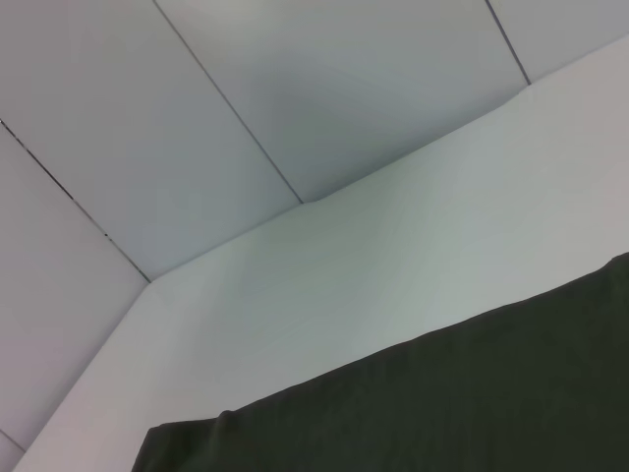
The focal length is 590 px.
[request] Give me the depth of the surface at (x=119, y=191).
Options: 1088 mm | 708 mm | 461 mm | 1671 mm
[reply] 1088 mm
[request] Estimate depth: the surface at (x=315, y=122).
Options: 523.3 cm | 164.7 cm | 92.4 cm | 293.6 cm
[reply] 92.4 cm
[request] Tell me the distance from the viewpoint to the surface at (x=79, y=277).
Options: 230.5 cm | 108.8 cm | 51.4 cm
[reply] 108.8 cm
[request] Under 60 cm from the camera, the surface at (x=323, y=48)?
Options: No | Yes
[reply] No
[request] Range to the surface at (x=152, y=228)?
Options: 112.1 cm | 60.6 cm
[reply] 112.1 cm
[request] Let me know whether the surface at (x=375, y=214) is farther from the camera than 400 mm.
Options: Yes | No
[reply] Yes
